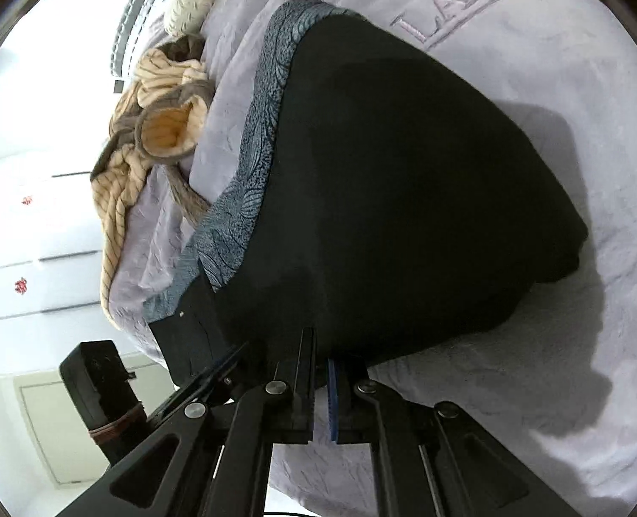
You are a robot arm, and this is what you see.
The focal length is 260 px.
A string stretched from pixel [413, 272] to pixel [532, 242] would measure 4.5 cm.
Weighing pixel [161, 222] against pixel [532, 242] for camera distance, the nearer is pixel [532, 242].
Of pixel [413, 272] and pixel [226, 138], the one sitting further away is pixel [226, 138].
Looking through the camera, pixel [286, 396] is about 7.1 cm away.
